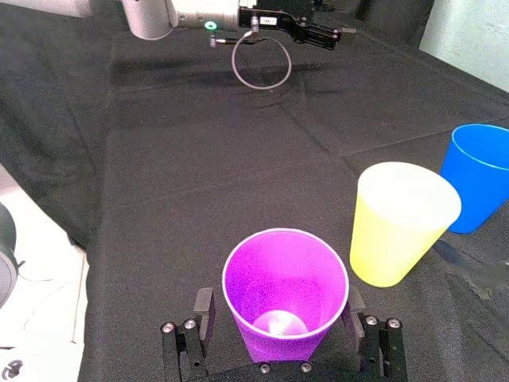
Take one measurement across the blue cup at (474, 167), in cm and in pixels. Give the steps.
Real size ≈ 9.3 cm
Edges: (474, 123), (474, 230)
Size in pixels = 230 - 123 = 107 px
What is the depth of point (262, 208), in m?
0.31
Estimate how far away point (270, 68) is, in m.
0.56
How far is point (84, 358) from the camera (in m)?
0.21
